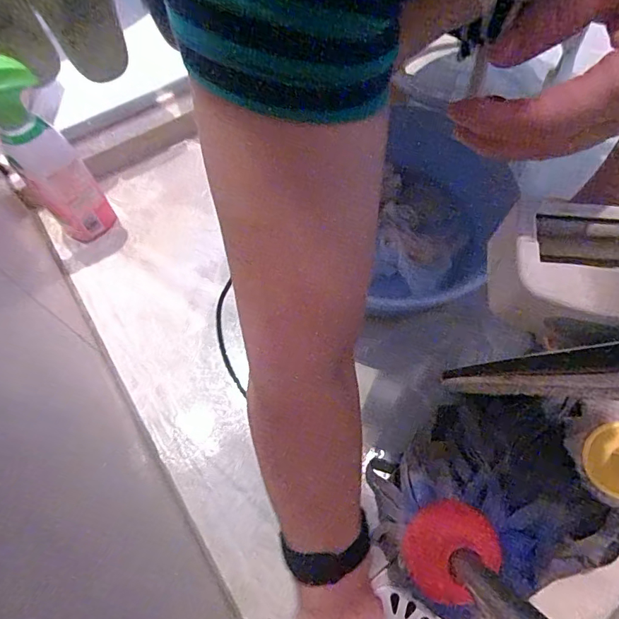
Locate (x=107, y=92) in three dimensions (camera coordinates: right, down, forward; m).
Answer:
(-0.339, -0.363, 0.798)

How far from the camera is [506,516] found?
392 millimetres

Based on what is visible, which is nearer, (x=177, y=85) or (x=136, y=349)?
(x=136, y=349)

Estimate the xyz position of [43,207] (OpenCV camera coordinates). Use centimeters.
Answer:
(-34.4, -13.1, 61.6)

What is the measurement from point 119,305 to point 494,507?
0.475 metres

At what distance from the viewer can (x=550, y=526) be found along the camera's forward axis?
0.398m

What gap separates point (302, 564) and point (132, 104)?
2.120ft

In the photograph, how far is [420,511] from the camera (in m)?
0.403

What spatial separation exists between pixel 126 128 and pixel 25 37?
5.76 inches

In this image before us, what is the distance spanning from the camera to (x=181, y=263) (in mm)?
608

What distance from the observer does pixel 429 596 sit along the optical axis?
1.220 ft

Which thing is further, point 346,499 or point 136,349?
point 136,349

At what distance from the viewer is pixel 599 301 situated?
8.28 inches

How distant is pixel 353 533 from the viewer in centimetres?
30.8

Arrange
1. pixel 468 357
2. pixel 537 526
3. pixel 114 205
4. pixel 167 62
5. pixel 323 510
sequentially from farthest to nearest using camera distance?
pixel 167 62
pixel 114 205
pixel 468 357
pixel 537 526
pixel 323 510

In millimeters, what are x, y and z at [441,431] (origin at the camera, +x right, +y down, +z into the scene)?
(131, 121, 444)

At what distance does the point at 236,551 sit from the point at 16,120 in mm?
483

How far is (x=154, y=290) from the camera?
0.593m

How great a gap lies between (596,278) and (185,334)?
451 millimetres

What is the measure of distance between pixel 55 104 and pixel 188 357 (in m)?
0.482

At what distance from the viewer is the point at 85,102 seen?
2.528ft

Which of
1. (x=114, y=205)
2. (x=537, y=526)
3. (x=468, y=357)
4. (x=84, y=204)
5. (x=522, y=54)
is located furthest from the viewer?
(x=114, y=205)

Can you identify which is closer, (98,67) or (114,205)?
(98,67)
